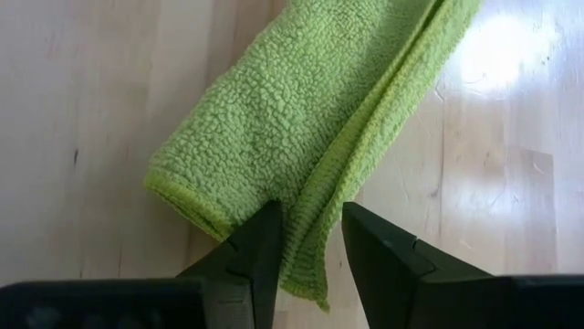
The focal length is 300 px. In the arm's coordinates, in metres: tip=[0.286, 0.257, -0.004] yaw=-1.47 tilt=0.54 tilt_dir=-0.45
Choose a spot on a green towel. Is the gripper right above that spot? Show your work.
Green towel: pixel (283, 138)
Where the gripper would land: (319, 213)
Offset right in the image: about -0.015 m
Offset up in the image: about 0.027 m
Image right, in the arm's axes = (cos(yaw), sin(yaw)) = (cos(-1.47), sin(-1.47)) = (0.101, -0.995)
Image up, in the arm's axes = (-sin(yaw), cos(yaw)) = (0.995, 0.101)
Move = offset right * image right + offset up * image up = -0.015 * (0.101, -0.995) + 0.027 * (0.995, 0.101) = (0.025, 0.018) m
Goal = tip + move = (0.286, 0.257) + (0.025, 0.018) = (0.311, 0.275) m
Length of the move = sqrt(0.025^2 + 0.018^2) = 0.031 m
Lined up (within 0.02 m)? 0.031 >= 0.02, so no
